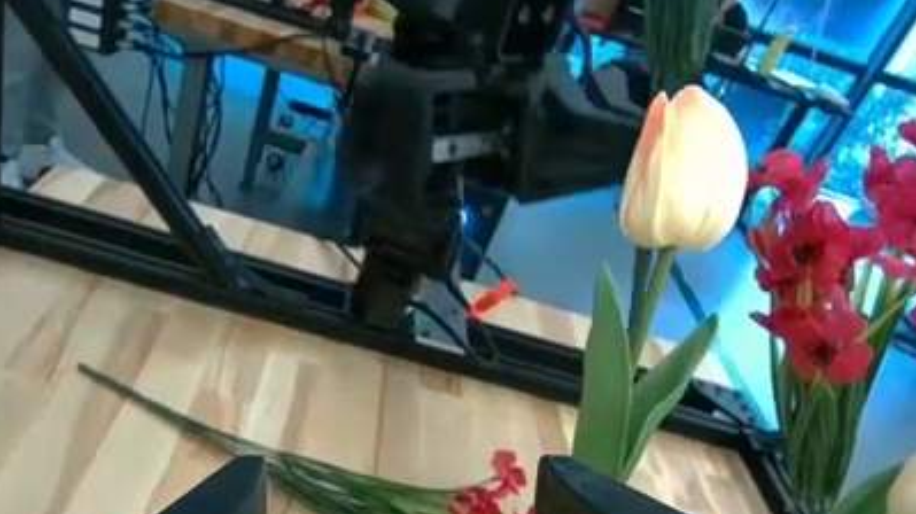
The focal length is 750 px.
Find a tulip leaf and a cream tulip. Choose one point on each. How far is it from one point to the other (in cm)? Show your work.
Tulip leaf: pixel (600, 434), depth ≈ 23.6 cm
Cream tulip: pixel (687, 166), depth ≈ 20.5 cm
Difference across the image ≈ 7.8 cm
Depth difference = 23.6 − 20.5 = 3.1 cm
Total distance = √(difference across the image² + depth difference²) = √(7.8² + 3.1²) = 8.4 cm
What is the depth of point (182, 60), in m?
1.614
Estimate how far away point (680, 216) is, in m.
0.208
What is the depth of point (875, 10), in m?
3.609
